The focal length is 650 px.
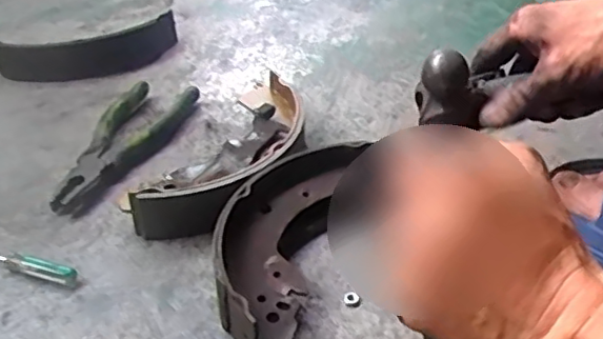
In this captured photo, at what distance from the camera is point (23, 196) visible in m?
0.51

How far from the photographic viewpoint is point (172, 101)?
63.8 cm

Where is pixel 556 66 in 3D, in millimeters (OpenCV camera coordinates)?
(168, -68, 429)

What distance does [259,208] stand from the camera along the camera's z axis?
0.47 meters

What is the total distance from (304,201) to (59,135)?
0.831 feet

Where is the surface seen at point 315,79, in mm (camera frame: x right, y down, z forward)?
(14, -95, 685)

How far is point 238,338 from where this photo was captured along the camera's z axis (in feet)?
1.31

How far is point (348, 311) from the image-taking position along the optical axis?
432 millimetres

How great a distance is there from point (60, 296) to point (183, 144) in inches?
7.40

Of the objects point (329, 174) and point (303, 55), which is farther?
point (303, 55)

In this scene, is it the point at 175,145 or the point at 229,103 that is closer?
the point at 175,145

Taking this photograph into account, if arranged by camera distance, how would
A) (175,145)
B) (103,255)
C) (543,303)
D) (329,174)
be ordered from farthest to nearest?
(175,145), (329,174), (103,255), (543,303)

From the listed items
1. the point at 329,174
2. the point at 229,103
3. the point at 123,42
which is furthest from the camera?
the point at 123,42

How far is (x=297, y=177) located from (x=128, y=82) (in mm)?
276

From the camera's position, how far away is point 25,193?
0.52 m

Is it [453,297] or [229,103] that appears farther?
[229,103]

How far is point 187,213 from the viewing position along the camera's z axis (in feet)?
1.55

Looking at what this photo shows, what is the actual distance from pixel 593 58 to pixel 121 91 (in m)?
0.45

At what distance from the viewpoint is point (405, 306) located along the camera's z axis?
29.5 centimetres

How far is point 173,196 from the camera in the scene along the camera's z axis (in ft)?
1.52

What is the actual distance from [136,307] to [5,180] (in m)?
0.19

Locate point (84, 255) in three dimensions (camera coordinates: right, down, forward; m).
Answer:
(-0.153, 0.060, 0.461)

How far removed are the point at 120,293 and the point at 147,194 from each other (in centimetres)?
7.1
